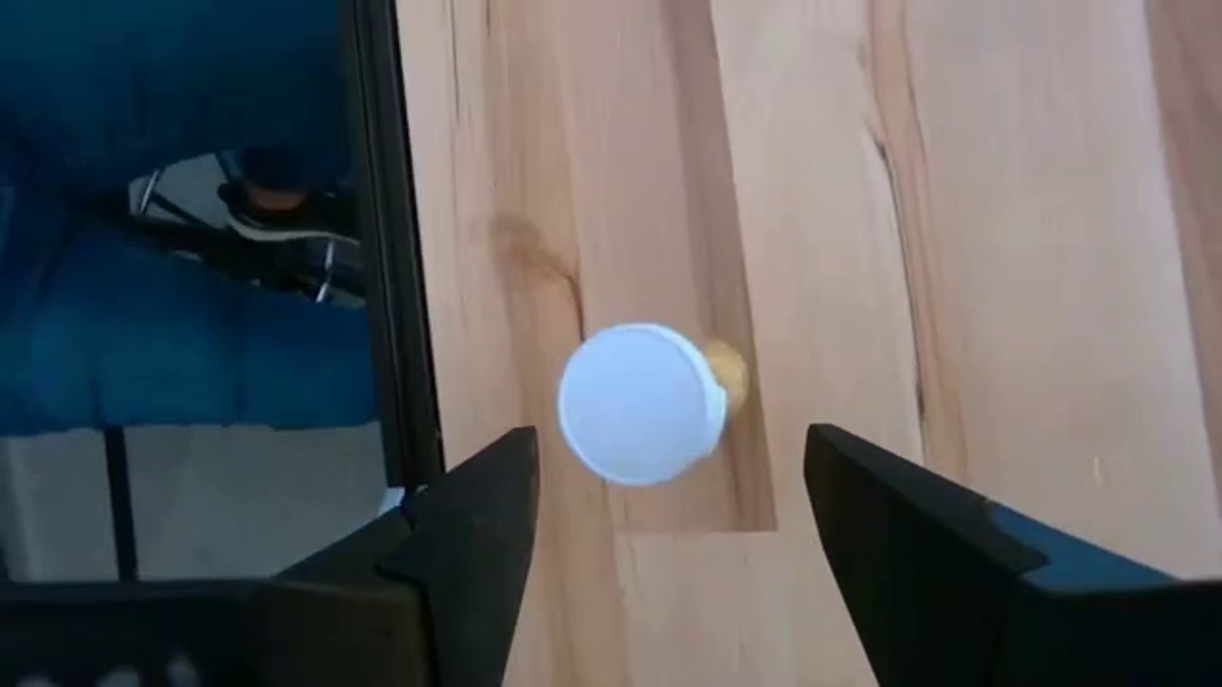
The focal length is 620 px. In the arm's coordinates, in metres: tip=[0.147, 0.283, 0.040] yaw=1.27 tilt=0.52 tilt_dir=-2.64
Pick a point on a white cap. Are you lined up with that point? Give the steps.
White cap: pixel (642, 394)
Spot straight below the gripper: (683, 448)
Error right in the picture ≈ -0.003 m
Error up in the picture ≈ 0.011 m
Picture right, in the arm's axes = (cos(yaw), sin(yaw)) = (cos(1.27), sin(1.27)) = (0.296, 0.955)
Picture up, in the arm's axes = (-sin(yaw), cos(yaw)) = (-0.955, 0.296)
Move = error right × picture right + error up × picture up = -0.003 × (0.296, 0.955) + 0.011 × (-0.955, 0.296) = (-0.011, 0.000) m
Goal = tip + move = (0.147, 0.283) + (-0.011, 0.000) = (0.136, 0.283) m
Distance to move = √((-0.011)² + 0.000²) = 0.011 m
Lined up (within 0.02 m)? 0.011 < 0.02, so yes
